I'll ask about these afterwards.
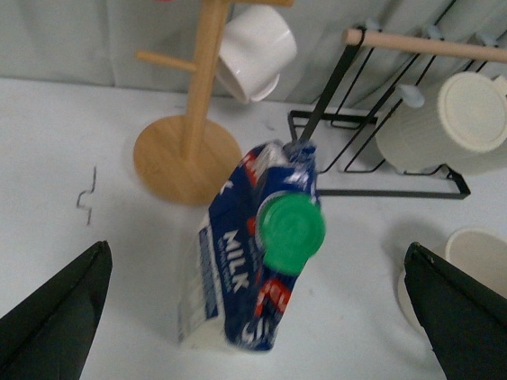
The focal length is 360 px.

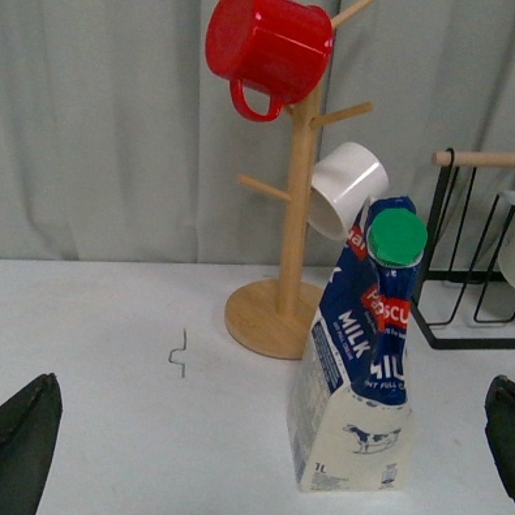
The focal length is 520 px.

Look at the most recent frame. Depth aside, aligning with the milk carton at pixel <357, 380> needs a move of 7.5 cm to the right and 14.1 cm down.
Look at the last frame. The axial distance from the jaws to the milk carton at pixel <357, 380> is 15.7 cm.
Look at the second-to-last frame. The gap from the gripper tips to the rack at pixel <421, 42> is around 32.7 cm.
